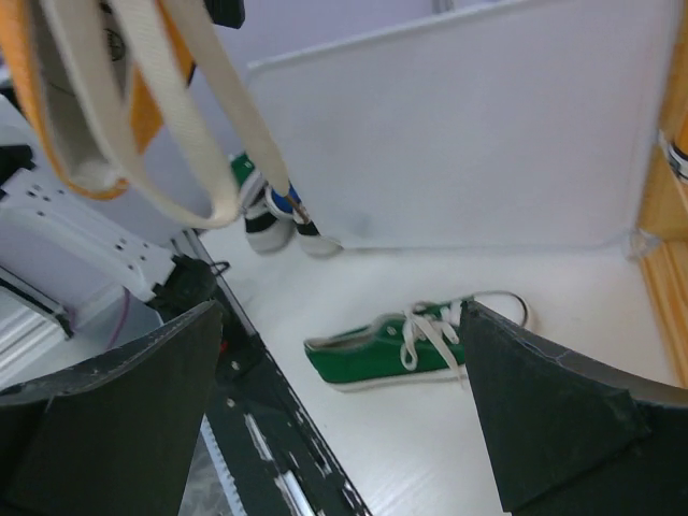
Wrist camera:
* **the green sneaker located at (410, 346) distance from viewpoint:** 17.9 inches.
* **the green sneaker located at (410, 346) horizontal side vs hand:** Right.
